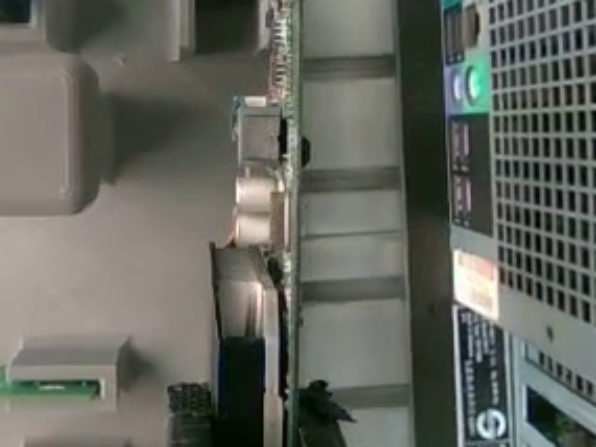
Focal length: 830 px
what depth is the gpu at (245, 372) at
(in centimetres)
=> ~13.7 centimetres.
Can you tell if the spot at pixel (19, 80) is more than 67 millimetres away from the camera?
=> Yes.
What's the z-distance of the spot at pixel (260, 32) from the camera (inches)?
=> ~10.3 inches.
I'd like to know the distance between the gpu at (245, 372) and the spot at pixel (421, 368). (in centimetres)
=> ~16.6 centimetres.
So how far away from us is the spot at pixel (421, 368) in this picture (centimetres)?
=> ~29.3 centimetres.
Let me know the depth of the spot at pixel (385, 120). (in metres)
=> ~0.294 metres.
